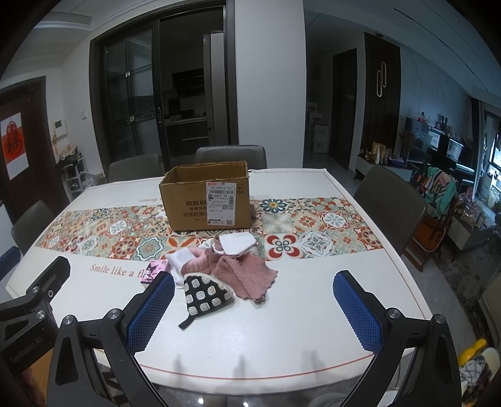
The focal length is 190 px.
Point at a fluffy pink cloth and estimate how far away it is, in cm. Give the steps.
Pixel: (246, 273)
Edge pixels: (193, 255), (271, 285)
Span in pixels = √((271 - 193)² + (285 - 255)²) = 84 px
True span ≈ 17.7 cm
Depth = focal length × true span / span in pixels = 190 × 17.7 / 84 = 40.0 cm
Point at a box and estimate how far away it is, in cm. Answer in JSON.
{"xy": [193, 191], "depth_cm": 46.1}
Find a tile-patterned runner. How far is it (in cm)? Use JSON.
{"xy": [301, 228], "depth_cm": 53.5}
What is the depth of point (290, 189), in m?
0.730
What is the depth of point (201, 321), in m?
0.310
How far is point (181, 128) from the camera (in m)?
3.241
